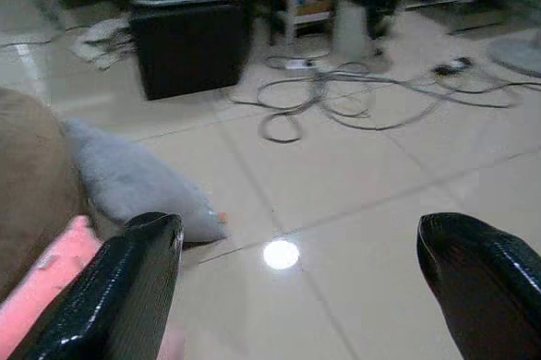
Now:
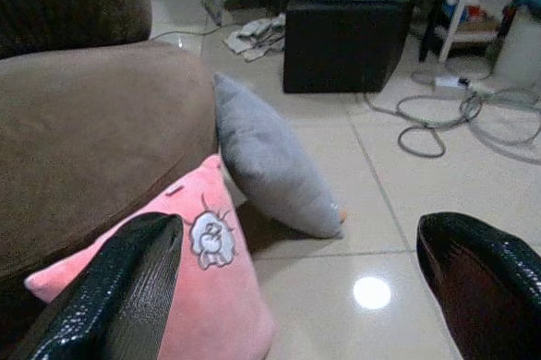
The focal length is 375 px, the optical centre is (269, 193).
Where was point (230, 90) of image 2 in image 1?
[83, 135]
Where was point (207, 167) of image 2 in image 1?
[75, 230]
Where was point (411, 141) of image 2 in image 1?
[273, 129]
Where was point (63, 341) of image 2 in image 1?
on the gripper
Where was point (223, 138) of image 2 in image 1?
[88, 185]
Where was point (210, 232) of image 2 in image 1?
hidden
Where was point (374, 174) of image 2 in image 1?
[245, 168]
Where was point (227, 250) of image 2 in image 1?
hidden
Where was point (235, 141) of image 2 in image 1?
[100, 189]
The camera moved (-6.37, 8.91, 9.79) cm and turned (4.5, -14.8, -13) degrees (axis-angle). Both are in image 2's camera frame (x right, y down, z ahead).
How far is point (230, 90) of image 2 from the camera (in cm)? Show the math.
Same point in image 1: (83, 135)
Lens distortion: small
With the camera's turn undone = (83, 135) rotated by (-4.5, 14.8, 13) degrees = (205, 142)
Parallax in y = 142 - 90 = 52 px
Pixels from centre = 142 - 193 = -51 px
Depth = (focal length · move down - pixels from centre · move ahead) / parallax = (375 · 8.91 - (-51) · 9.79) / 52 = (3341.25 - (-499.29)) / 52 = 3840.54 / 52 = 73.9 cm
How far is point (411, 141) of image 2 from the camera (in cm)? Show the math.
Same point in image 1: (273, 129)
Lens distortion: small
With the camera's turn undone = (273, 129) rotated by (-4.5, 14.8, 13) degrees = (383, 171)
Parallax in y = 171 - 141 = 30 px
Pixels from centre = 171 - 193 = -22 px
Depth = (focal length · move down - pixels from centre · move ahead) / parallax = (375 · 8.91 - (-22) · 9.79) / 30 = (3341.25 - (-215.38)) / 30 = 3556.63 / 30 = 118.6 cm
